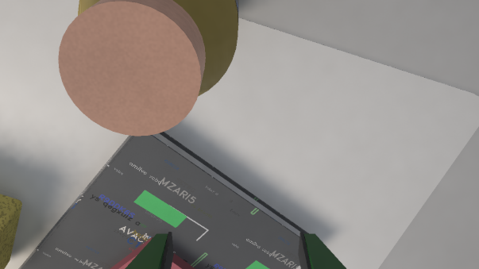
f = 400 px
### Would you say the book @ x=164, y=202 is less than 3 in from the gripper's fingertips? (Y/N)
N

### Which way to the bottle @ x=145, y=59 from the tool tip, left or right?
Left, as far as I can tell.

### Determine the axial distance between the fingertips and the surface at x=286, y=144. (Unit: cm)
10.4 cm more.

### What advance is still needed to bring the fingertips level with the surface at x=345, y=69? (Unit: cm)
10.1 cm from the fingertips.

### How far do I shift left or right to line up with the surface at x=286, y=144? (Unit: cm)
Estimate: 2.8 cm right.

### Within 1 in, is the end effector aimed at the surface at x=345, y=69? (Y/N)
N

